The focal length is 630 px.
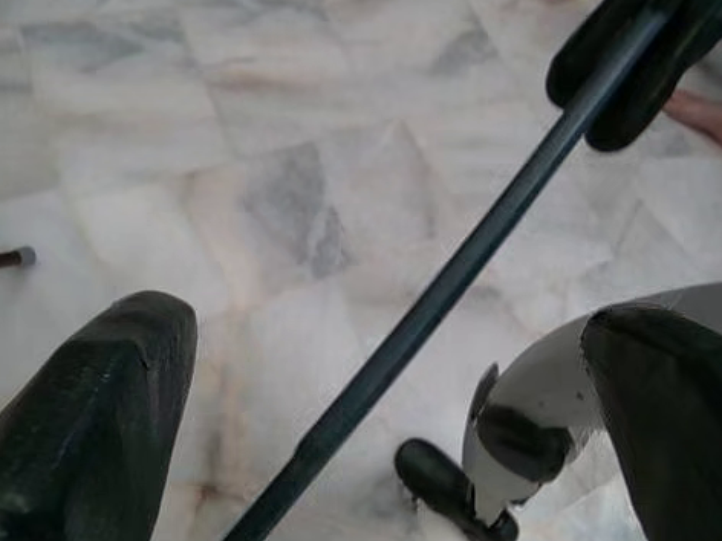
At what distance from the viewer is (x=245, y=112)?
105.2 centimetres

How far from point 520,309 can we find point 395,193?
27.8 cm

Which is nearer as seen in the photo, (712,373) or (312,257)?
(712,373)

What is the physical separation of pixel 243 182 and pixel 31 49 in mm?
423

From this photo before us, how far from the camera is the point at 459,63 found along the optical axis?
120.9 centimetres

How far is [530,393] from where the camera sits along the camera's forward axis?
42.9 cm

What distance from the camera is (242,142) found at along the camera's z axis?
1025 mm

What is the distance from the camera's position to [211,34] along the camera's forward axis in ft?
3.65

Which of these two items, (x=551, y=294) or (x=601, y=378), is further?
(x=551, y=294)

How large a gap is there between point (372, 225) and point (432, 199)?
12.1 cm

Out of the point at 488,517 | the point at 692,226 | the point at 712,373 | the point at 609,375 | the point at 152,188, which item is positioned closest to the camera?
the point at 712,373

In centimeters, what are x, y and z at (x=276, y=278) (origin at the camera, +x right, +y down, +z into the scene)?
(-12.7, 1.3, 93.1)

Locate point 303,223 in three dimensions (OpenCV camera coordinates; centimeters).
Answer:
(-9.0, -7.3, 98.3)

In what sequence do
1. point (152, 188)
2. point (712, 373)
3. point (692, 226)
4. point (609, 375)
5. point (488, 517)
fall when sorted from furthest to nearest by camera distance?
point (692, 226), point (152, 188), point (488, 517), point (609, 375), point (712, 373)

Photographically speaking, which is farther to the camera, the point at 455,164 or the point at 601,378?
the point at 455,164

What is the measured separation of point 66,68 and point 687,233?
1118 mm

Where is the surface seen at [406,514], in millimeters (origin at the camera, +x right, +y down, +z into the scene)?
(59, 318, 804)

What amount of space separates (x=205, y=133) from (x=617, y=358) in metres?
1.00

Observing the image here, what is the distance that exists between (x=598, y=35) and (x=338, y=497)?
73.5cm

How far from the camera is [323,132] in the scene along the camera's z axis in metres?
1.07

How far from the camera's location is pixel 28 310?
0.84 m

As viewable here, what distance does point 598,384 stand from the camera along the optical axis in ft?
0.33

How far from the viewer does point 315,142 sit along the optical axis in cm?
105.4
